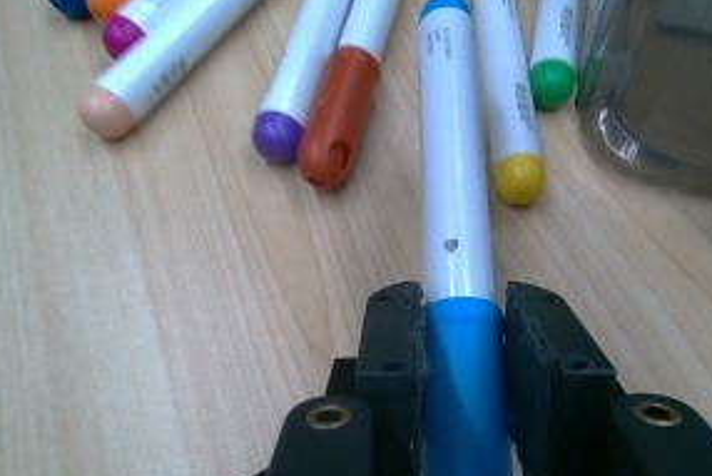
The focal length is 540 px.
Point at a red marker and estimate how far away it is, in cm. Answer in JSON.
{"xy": [332, 138], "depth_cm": 15.3}
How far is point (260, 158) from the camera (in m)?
0.167
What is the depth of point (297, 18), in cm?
17.9
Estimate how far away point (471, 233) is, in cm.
10.9
